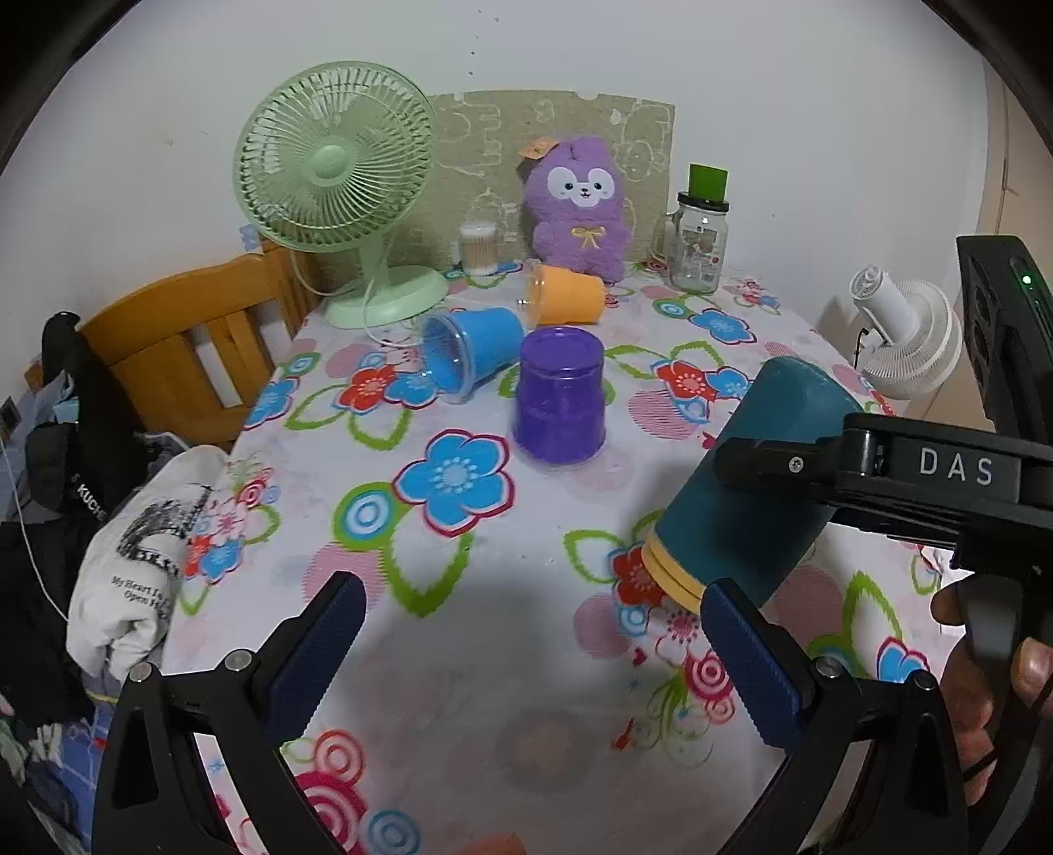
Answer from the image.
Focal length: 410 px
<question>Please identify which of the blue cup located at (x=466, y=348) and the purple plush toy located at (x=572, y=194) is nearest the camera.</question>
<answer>The blue cup is closest.</answer>
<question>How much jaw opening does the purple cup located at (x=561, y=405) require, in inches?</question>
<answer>Probably around 2.2 inches.</answer>
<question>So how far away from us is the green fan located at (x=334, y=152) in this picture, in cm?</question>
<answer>26.3 centimetres or so.</answer>
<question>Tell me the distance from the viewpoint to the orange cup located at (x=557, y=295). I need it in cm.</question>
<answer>Maybe 38.7 centimetres.</answer>
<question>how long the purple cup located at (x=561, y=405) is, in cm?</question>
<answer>Around 9.3 centimetres, longest side.</answer>
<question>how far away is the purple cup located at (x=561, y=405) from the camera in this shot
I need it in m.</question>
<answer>The camera is 0.249 metres from the purple cup located at (x=561, y=405).</answer>
